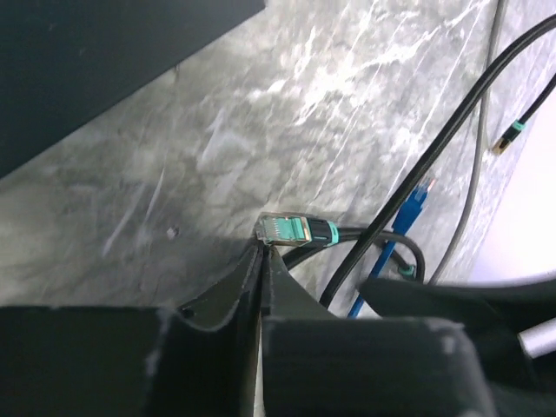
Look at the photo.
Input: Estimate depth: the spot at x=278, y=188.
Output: Approximately 0.149 metres.
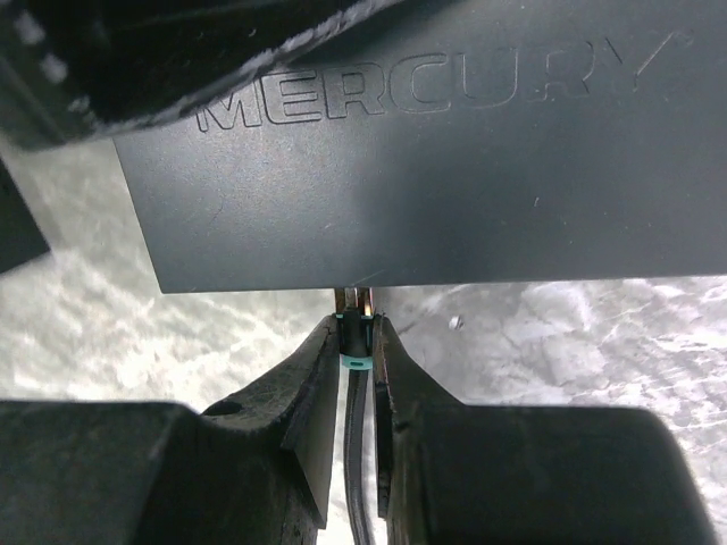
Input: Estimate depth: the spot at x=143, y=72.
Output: Approximately 0.056 metres.
